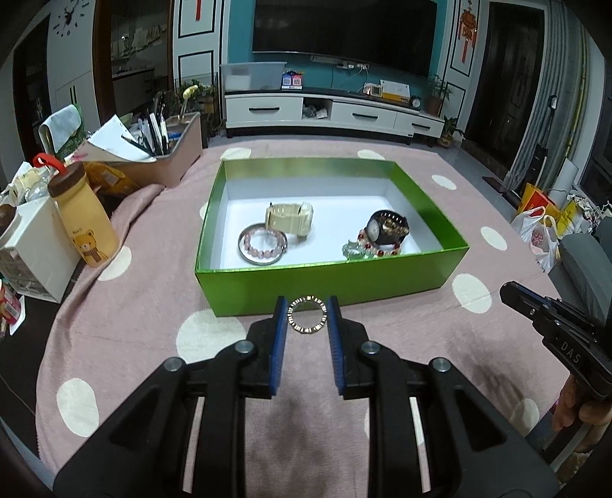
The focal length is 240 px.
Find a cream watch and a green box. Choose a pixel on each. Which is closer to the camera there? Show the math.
Cream watch: at (290, 218), depth ~ 27.5 cm
Green box: at (234, 291), depth ~ 19.1 cm
Comparison: 19.1 < 27.5
Closer to the camera: green box
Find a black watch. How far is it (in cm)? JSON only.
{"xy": [383, 234], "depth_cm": 29.0}
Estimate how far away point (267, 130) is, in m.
1.75
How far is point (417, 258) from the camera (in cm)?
20.4
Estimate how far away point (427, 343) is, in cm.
21.1
